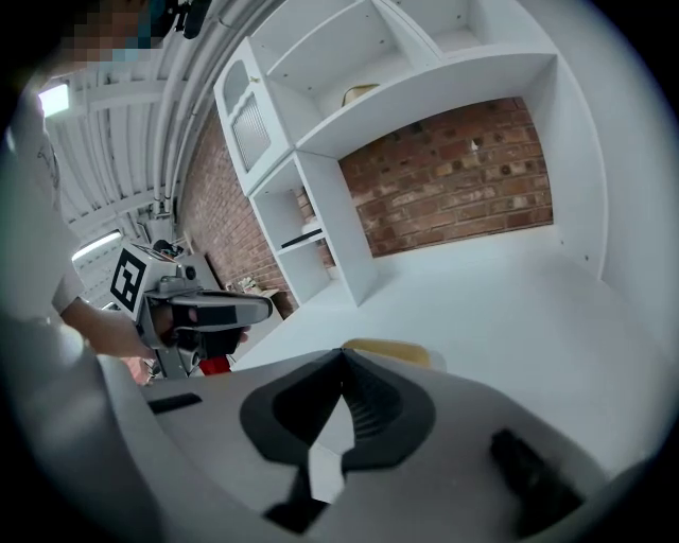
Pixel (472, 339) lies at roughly 23.6 centimeters from the camera.
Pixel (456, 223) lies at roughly 51.9 centimeters from the camera.
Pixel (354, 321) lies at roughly 44.3 centimeters from the camera.
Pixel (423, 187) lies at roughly 52.4 centimeters from the camera.
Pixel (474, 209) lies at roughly 46.6 centimeters from the camera.
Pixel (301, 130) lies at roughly 39.7 centimeters from the camera.
